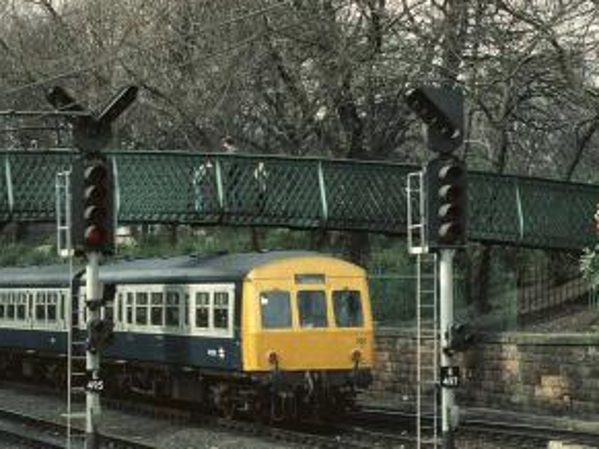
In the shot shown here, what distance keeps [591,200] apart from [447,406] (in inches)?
945

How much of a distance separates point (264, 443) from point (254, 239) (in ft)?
55.5

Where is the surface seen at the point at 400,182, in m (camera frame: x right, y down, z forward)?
(2.30, -0.96, 40.71)

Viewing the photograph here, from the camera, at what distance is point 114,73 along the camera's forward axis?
5215cm

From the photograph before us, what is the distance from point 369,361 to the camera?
30553mm

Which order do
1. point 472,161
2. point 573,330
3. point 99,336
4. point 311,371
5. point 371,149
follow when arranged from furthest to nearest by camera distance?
point 472,161 → point 371,149 → point 573,330 → point 311,371 → point 99,336

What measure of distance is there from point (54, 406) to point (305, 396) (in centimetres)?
754

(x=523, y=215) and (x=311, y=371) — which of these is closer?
(x=311, y=371)

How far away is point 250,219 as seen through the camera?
130ft

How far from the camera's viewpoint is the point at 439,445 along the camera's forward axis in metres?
25.9

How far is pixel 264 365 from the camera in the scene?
29.3 metres

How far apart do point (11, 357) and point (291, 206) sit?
9.67 metres

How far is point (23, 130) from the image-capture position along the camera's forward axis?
5544 cm

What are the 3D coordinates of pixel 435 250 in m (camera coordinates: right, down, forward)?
(1.53, 0.29, 20.06)

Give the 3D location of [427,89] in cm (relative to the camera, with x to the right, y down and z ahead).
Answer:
(140, -148, 1958)

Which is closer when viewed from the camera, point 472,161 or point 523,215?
point 523,215

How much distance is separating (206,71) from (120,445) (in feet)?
69.3

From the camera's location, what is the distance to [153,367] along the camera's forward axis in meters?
34.1

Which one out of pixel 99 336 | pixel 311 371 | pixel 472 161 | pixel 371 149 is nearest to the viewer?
pixel 99 336

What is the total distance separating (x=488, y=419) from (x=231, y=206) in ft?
31.4

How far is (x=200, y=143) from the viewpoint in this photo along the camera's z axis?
4773cm

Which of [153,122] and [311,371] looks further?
[153,122]

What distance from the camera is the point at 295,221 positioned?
3925cm
